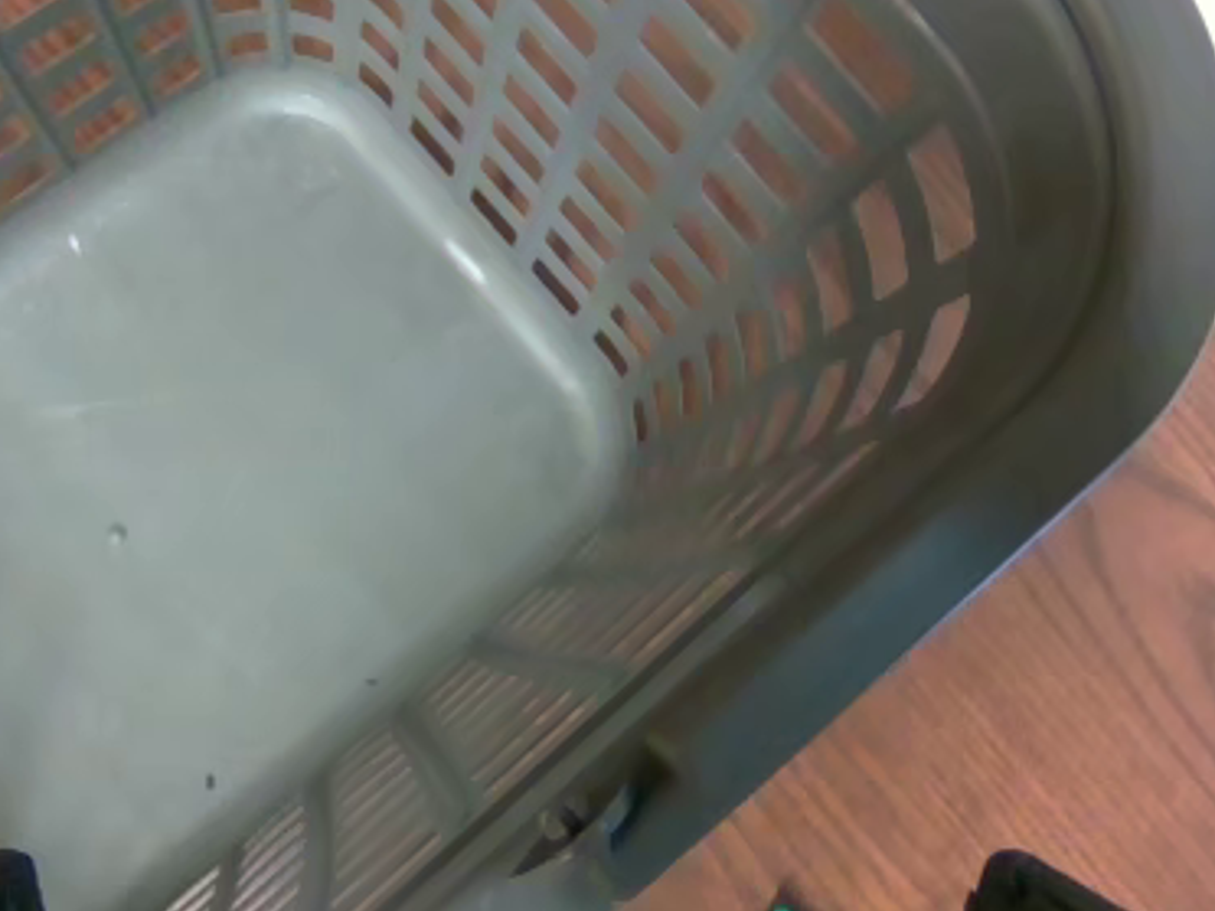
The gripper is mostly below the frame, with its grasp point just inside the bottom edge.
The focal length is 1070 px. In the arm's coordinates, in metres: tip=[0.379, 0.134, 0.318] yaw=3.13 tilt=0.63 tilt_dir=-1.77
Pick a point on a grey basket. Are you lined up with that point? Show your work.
Grey basket: at (207, 530)
Where the gripper would land, going straight down: (388, 756)
Offset right in the image ≈ -0.070 m
Offset up in the image ≈ 0.084 m
Image right, in the arm's axes = (cos(yaw), sin(yaw)) = (cos(3.13), sin(3.13)) = (-1.000, 0.012)
Image up, in the arm's axes = (-sin(yaw), cos(yaw)) = (-0.012, -1.000)
Move = offset right · image right + offset up · image up = -0.070 · (-1.000, 0.012) + 0.084 · (-0.012, -1.000) = (0.069, -0.085) m
New position = tip + move = (0.379, 0.134) + (0.069, -0.085) = (0.448, 0.049) m
Length of the move = √(0.069² + (-0.085)²) = 0.109 m
Lined up (within 0.02 m)? 0.109 ≥ 0.02, so no
